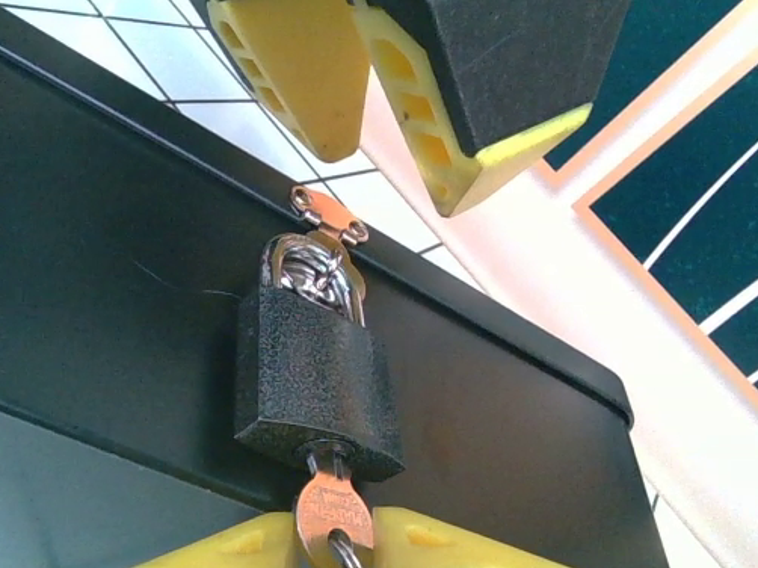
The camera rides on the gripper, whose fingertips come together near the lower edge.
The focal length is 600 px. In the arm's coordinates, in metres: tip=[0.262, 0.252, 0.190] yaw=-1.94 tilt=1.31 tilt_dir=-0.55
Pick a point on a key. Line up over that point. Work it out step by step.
Key: at (332, 514)
Going straight down, the gripper lands at: (332, 540)
Gap right in the picture ~ -0.001 m
Gap up in the picture ~ 0.004 m
Picture right, in the arm's axes = (cos(yaw), sin(yaw)) = (cos(-1.94), sin(-1.94)) = (-0.361, -0.933)
Picture up, in the arm's axes = (-sin(yaw), cos(yaw)) = (0.933, -0.361)
Move = gap right * picture right + gap up * picture up = -0.001 * (-0.361, -0.933) + 0.004 * (0.933, -0.361) = (0.004, -0.001) m
New position = tip + move = (0.262, 0.252) + (0.004, -0.001) = (0.266, 0.251) m
Length of the move = sqrt(0.004**2 + (-0.001)**2) = 0.004 m
Lined up before the move (within 0.02 m)? 0.004 < 0.02, so yes
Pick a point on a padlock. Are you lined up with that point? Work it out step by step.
Padlock: at (317, 382)
Going straight down, the gripper lands at: (332, 540)
Gap right in the picture ~ -0.007 m
Gap up in the picture ~ 0.025 m
Picture right, in the arm's axes = (cos(yaw), sin(yaw)) = (cos(-1.94), sin(-1.94)) = (-0.361, -0.933)
Picture up, in the arm's axes = (-sin(yaw), cos(yaw)) = (0.933, -0.361)
Move = gap right * picture right + gap up * picture up = -0.007 * (-0.361, -0.933) + 0.025 * (0.933, -0.361) = (0.026, -0.002) m
New position = tip + move = (0.262, 0.252) + (0.026, -0.002) = (0.288, 0.250) m
Length of the move = sqrt(0.026**2 + (-0.002)**2) = 0.026 m
Lined up (within 0.02 m)? 0.026 >= 0.02, so no
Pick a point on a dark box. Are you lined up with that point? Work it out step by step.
Dark box: at (33, 224)
Going straight down, the gripper lands at: (332, 540)
Gap right in the picture ~ -0.059 m
Gap up in the picture ~ 0.047 m
Picture right, in the arm's axes = (cos(yaw), sin(yaw)) = (cos(-1.94), sin(-1.94)) = (-0.361, -0.933)
Picture up, in the arm's axes = (-sin(yaw), cos(yaw)) = (0.933, -0.361)
Move = gap right * picture right + gap up * picture up = -0.059 * (-0.361, -0.933) + 0.047 * (0.933, -0.361) = (0.065, 0.038) m
New position = tip + move = (0.262, 0.252) + (0.065, 0.038) = (0.327, 0.290) m
Length of the move = sqrt(0.065**2 + 0.038**2) = 0.075 m
Lined up (within 0.02 m)? 0.075 >= 0.02, so no
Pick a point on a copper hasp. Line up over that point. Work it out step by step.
Copper hasp: at (328, 219)
Going straight down, the gripper lands at: (332, 540)
Gap right in the picture ~ 0.000 m
Gap up in the picture ~ 0.086 m
Picture right, in the arm's axes = (cos(yaw), sin(yaw)) = (cos(-1.94), sin(-1.94)) = (-0.361, -0.933)
Picture up, in the arm's axes = (-sin(yaw), cos(yaw)) = (0.933, -0.361)
Move = gap right * picture right + gap up * picture up = 0.000 * (-0.361, -0.933) + 0.086 * (0.933, -0.361) = (0.080, -0.031) m
New position = tip + move = (0.262, 0.252) + (0.080, -0.031) = (0.342, 0.221) m
Length of the move = sqrt(0.080**2 + (-0.031)**2) = 0.086 m
Lined up before the move (within 0.02 m)? 0.086 >= 0.02, so no
